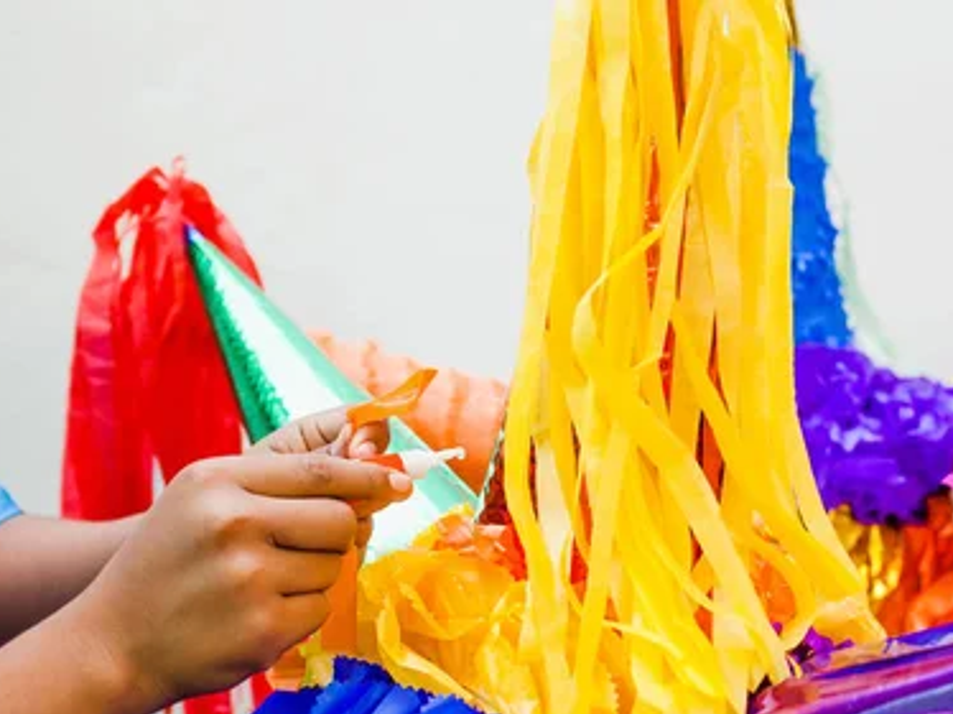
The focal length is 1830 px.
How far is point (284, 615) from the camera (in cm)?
76.7
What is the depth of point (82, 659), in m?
0.76
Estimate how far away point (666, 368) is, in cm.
76.3
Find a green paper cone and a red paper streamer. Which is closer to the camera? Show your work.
Green paper cone: at (304, 388), depth ~ 95.5 cm
Red paper streamer: at (154, 391), depth ~ 110.5 cm
Compare the depths: 95.5 < 110.5
Answer: green paper cone
